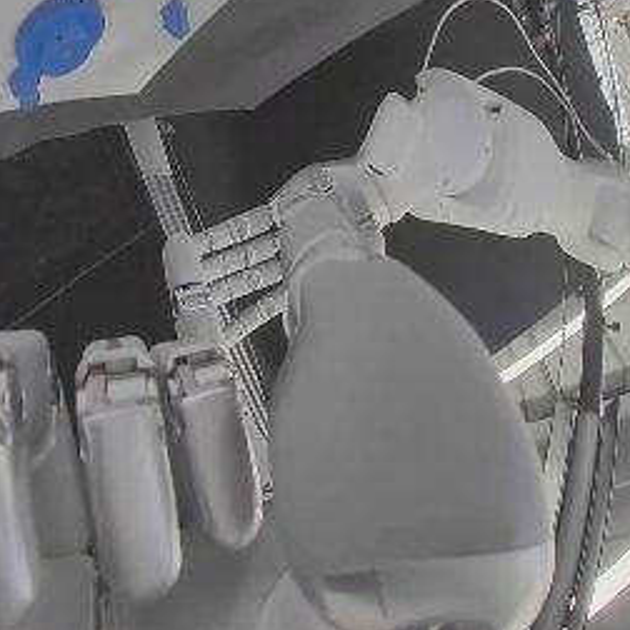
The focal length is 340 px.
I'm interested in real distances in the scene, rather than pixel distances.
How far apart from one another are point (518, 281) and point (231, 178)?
40.90 inches

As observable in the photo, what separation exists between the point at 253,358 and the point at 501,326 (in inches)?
36.60

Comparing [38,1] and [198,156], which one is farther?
[198,156]

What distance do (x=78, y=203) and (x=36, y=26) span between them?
689 millimetres

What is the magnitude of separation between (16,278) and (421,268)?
1.123m

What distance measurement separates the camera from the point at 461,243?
106.0cm

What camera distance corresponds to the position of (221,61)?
1.285 feet

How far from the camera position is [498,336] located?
1220 mm

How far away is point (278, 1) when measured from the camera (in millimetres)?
313

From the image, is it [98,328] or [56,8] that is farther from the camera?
[98,328]

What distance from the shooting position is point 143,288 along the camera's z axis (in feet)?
2.696

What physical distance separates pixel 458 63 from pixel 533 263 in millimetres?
671

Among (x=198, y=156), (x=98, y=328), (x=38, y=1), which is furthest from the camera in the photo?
(x=198, y=156)

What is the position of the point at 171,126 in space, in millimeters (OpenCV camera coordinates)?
(-412, -442, 868)

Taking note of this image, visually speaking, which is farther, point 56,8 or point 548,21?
point 548,21

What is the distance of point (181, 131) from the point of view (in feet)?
2.885

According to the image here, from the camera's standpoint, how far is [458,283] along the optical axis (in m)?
1.121

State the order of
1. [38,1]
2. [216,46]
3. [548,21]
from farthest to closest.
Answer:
[548,21]
[216,46]
[38,1]

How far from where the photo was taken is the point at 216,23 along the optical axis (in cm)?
29.0

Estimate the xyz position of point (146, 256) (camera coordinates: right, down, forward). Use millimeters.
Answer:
(-450, -126, 829)

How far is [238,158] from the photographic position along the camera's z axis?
93.1cm

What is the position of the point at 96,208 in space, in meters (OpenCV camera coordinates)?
(-0.542, -0.212, 0.716)

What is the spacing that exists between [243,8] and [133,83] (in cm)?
13.6
